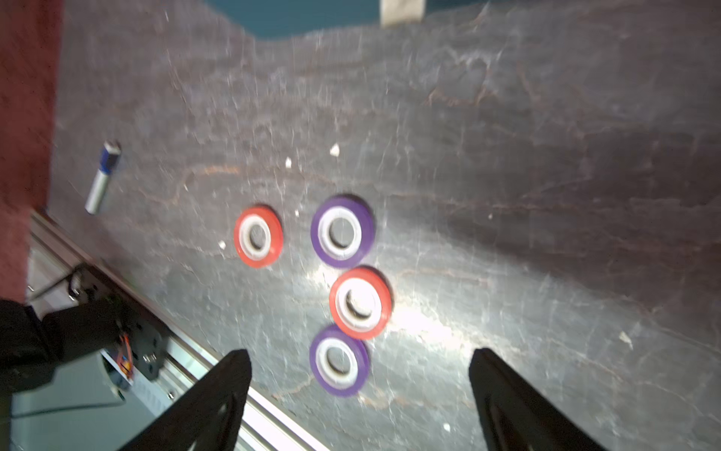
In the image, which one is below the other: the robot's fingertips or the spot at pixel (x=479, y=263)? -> In the image, the robot's fingertips are below the spot at pixel (x=479, y=263).
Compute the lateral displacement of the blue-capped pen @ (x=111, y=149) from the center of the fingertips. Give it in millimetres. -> About 322mm left, I think.
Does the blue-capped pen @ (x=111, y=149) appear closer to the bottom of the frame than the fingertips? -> No.
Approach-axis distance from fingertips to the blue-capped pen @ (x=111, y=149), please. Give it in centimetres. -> 26.8cm.
